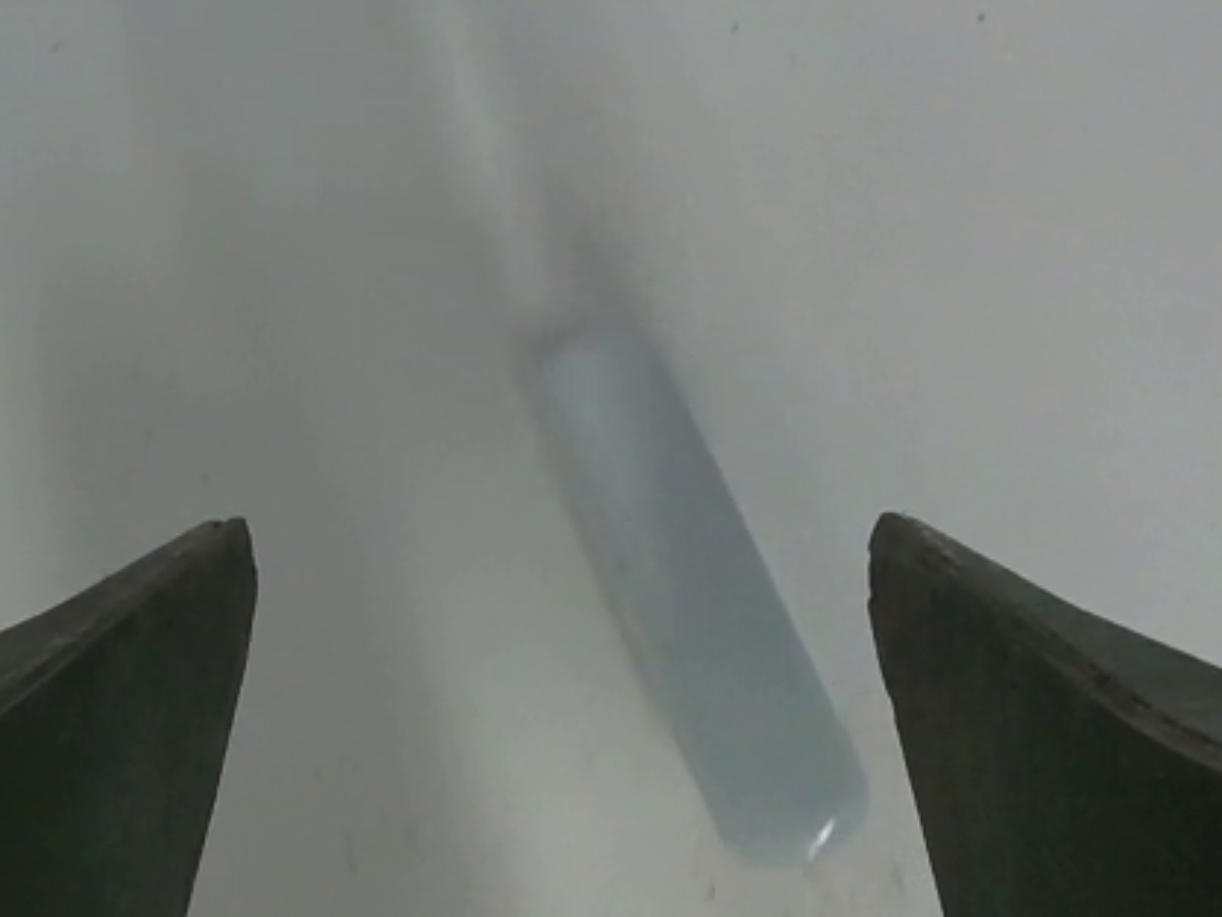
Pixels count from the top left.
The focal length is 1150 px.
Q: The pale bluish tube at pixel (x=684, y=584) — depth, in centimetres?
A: 24.0 centimetres
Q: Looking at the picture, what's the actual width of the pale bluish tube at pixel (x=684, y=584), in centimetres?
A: 3.3 centimetres
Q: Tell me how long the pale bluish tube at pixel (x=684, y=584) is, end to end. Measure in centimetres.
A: 12.1 centimetres
